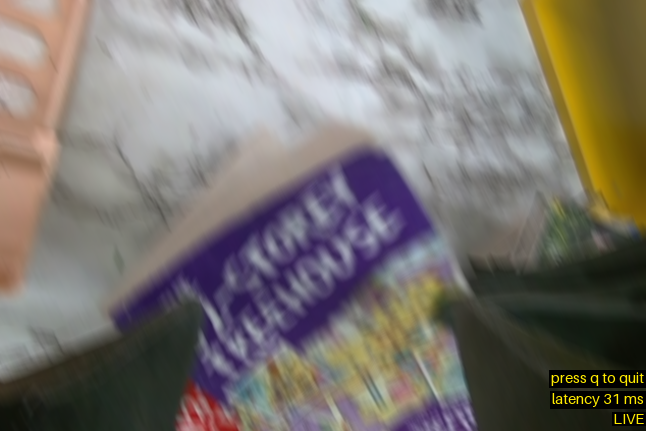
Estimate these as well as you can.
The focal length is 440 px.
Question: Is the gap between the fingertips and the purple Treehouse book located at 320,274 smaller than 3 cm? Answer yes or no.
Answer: No.

